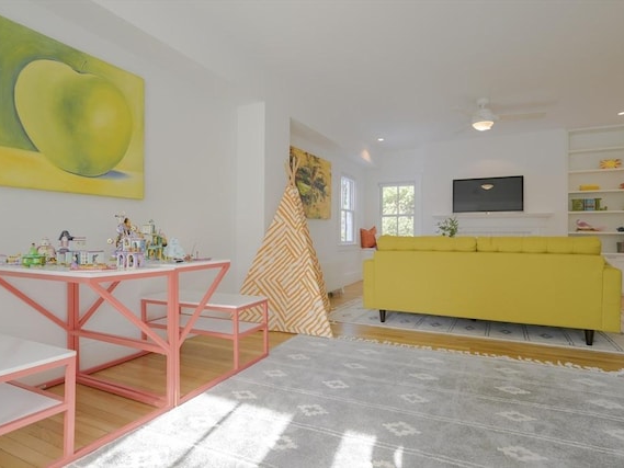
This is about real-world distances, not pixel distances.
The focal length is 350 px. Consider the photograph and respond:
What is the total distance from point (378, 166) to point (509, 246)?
4.24m

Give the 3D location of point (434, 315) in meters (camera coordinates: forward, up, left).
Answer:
(3.45, -0.81, -1.22)

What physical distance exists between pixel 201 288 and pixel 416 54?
2.93 m

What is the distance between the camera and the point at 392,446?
1441 mm

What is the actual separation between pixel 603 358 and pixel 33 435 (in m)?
3.44

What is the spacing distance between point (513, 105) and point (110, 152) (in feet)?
15.2

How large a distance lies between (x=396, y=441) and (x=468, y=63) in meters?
3.39

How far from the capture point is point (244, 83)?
326 centimetres

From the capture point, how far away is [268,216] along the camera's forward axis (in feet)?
12.0

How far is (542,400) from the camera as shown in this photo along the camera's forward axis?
182cm

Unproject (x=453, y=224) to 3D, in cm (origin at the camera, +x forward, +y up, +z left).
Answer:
(589, 17, -241)

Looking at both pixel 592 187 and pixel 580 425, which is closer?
pixel 580 425

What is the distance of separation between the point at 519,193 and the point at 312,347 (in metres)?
4.92

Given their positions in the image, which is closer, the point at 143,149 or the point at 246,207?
the point at 143,149

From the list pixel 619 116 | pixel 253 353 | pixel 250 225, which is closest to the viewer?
pixel 253 353

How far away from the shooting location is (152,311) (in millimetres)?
2804

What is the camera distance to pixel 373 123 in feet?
17.4

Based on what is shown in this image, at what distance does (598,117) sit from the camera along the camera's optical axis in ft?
16.1

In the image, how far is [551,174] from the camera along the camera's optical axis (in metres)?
5.65

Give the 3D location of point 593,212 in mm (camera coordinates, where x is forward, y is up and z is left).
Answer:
(5304, 340, -4388)

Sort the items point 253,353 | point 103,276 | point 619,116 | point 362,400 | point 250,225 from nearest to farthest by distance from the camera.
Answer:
point 103,276 < point 362,400 < point 253,353 < point 250,225 < point 619,116

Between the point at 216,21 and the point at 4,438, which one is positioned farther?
the point at 216,21

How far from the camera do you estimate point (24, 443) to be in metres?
1.55
